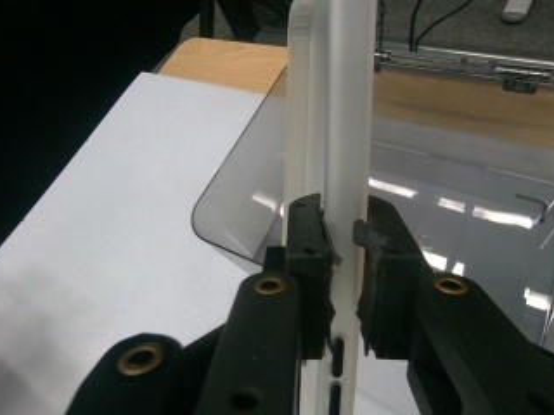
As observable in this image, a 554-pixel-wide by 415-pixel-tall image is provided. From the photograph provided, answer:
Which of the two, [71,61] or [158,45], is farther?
[158,45]

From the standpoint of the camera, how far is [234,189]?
28.3cm

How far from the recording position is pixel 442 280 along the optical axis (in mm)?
73

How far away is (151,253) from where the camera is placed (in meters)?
0.38

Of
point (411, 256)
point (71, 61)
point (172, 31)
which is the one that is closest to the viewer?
point (411, 256)

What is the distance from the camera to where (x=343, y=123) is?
85 millimetres

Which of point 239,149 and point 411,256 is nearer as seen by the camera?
point 411,256

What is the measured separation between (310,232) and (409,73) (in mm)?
224

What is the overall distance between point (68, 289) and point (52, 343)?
52 mm

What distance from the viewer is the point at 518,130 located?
309 mm

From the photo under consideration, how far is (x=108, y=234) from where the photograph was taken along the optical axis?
1.352 feet

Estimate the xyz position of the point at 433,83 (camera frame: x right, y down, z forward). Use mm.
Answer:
(115, -91, 268)

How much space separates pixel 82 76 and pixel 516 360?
3.569ft

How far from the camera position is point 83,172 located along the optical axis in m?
0.48

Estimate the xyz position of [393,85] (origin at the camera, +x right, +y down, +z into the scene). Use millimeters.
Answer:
(93, -96, 291)

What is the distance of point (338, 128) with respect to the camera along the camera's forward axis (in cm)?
8.5

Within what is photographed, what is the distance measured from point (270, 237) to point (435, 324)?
0.909ft

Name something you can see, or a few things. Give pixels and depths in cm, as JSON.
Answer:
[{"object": "white slab", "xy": [336, 130], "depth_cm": 8.6}]
